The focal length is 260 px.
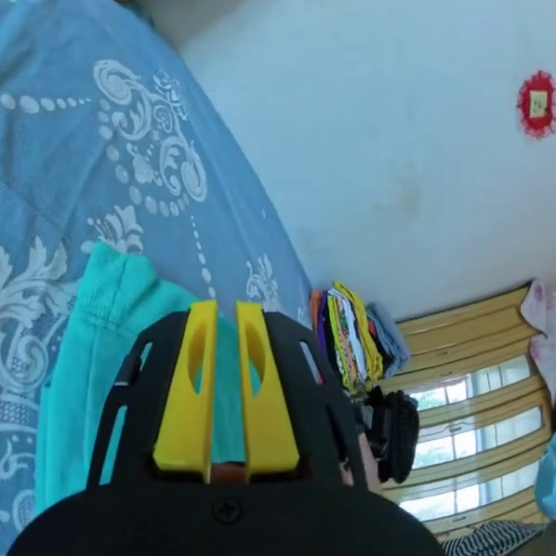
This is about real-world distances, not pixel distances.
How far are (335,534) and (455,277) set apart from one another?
258.1cm

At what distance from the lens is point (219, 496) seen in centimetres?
4.3

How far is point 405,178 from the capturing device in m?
1.235

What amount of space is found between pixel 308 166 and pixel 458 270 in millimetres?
1693

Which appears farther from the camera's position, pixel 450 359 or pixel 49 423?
pixel 450 359

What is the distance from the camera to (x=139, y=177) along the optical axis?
362 mm

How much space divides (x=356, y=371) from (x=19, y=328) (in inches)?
55.11

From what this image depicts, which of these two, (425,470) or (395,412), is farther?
(425,470)

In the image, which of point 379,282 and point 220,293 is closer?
point 220,293

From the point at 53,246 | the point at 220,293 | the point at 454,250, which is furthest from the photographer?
the point at 454,250

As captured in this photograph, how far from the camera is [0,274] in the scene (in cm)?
13.4

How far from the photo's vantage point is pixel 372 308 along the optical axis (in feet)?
7.631

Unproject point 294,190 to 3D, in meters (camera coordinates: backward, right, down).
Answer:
(-1.236, 0.086, -0.421)

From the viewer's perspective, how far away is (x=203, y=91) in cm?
76.8

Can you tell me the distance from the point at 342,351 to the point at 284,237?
2.226ft

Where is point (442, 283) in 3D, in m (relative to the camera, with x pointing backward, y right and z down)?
(-2.149, 1.487, 0.005)

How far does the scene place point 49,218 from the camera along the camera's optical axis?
195 millimetres

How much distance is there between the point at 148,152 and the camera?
1.310 ft

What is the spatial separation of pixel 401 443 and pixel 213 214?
1.726 metres

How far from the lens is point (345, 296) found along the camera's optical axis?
4.936 feet

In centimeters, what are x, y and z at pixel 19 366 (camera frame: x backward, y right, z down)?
(-13.0, -20.3, 6.5)

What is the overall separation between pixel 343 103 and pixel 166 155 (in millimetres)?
795

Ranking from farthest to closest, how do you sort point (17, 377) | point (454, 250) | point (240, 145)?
point (454, 250)
point (240, 145)
point (17, 377)
